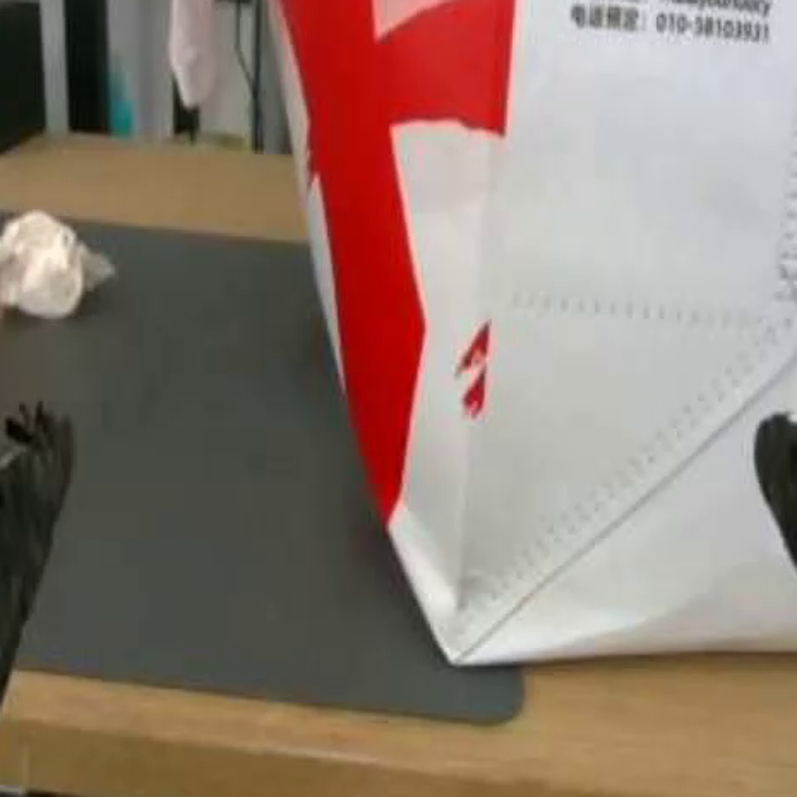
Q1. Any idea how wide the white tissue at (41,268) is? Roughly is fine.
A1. I'd put it at 57 millimeters.

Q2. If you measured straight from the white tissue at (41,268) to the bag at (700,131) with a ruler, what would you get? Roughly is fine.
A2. Somewhere around 365 millimeters.

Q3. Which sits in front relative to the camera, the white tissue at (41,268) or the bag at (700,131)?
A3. That would be the bag.

